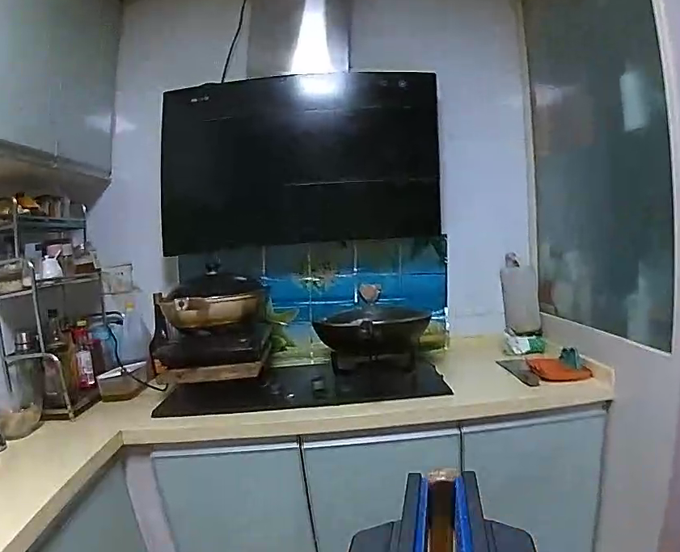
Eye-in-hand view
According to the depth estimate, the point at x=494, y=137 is 1.58 m from the camera.
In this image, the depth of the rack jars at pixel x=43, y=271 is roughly 1.19 m.
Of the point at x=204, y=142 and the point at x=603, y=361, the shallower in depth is the point at x=603, y=361.
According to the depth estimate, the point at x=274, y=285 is 1.59 m from the camera.
